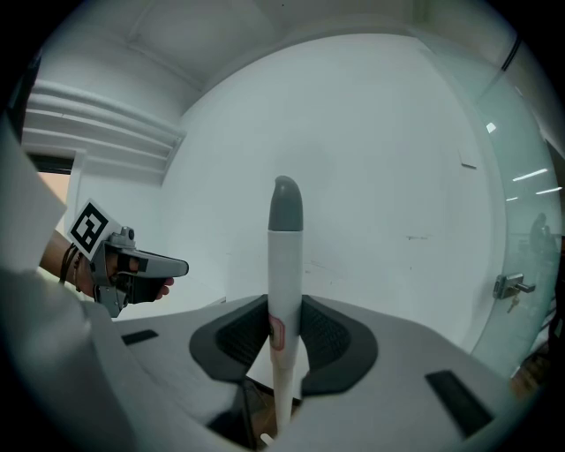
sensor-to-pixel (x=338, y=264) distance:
42.8 cm
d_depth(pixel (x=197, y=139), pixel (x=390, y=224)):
48.8 cm
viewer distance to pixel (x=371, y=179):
38.3 cm
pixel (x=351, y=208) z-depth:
41.2 cm
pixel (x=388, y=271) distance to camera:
35.5 cm
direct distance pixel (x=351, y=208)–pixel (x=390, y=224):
13.7 cm
